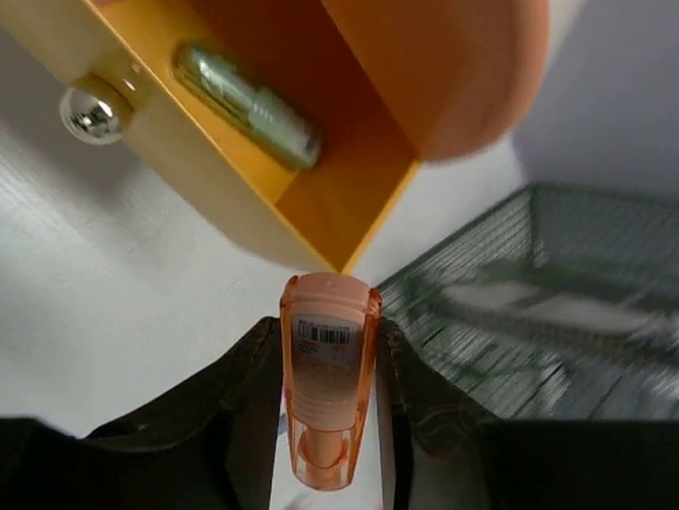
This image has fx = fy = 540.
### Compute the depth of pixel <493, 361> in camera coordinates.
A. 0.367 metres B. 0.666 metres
B

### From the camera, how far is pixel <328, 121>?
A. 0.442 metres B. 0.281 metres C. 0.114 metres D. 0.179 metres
B

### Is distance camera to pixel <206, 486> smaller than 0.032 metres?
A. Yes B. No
B

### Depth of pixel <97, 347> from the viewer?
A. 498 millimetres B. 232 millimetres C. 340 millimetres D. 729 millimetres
C

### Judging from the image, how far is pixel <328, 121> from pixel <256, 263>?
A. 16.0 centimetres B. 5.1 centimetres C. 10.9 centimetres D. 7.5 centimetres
A

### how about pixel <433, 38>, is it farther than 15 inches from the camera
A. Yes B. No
B

